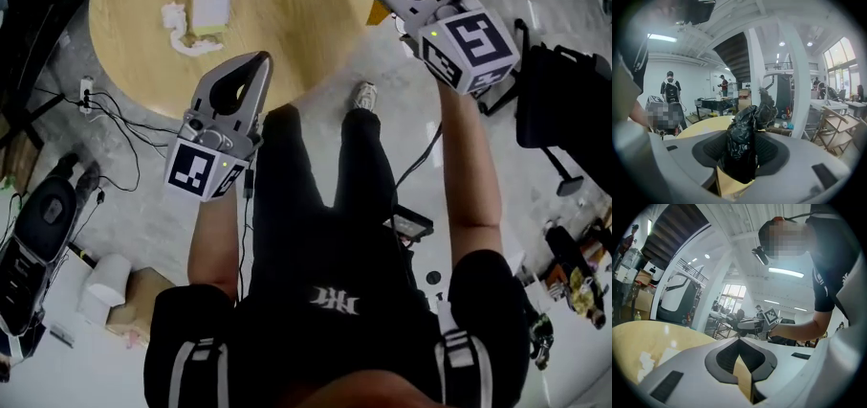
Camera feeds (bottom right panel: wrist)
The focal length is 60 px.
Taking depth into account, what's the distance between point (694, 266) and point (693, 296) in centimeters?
649 cm
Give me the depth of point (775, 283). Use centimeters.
261 cm
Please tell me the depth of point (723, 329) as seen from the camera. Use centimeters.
124 cm
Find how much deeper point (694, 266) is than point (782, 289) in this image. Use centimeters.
199 cm
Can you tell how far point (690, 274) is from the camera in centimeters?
463 cm
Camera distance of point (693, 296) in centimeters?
122 cm
